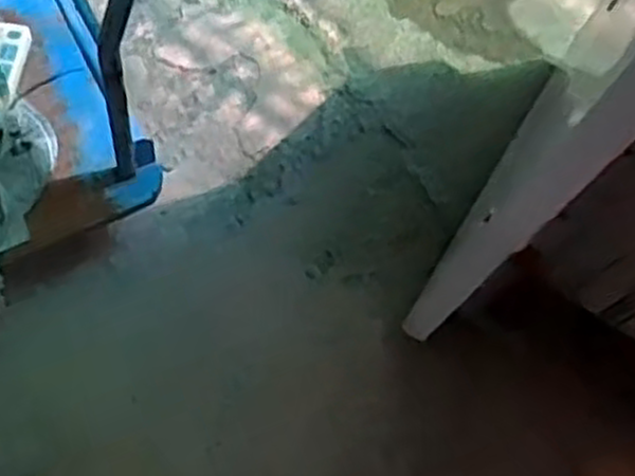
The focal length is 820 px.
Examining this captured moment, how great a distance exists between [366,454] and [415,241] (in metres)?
0.394

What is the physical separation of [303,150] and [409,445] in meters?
0.576

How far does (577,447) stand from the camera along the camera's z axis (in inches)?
56.70

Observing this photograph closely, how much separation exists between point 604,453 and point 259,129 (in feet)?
2.715

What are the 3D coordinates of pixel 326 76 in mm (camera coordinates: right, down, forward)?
(16, -335, 1689)

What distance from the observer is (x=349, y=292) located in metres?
1.565

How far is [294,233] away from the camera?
62.12 inches

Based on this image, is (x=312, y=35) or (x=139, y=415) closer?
(x=139, y=415)

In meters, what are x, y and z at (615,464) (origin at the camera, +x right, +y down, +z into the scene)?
(0.469, 0.356, 1.418)

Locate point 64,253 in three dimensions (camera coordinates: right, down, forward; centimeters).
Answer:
(-45.5, 2.7, 144.9)

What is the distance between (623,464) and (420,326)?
37.5 centimetres

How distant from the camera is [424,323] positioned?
4.684ft

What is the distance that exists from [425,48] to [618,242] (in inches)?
35.49

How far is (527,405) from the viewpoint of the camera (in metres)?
1.470

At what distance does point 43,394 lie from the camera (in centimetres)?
140.9

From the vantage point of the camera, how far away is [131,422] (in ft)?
4.765

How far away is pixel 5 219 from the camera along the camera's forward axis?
4.333 ft

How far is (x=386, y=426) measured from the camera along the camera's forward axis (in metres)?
1.520

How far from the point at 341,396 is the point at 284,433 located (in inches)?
4.75
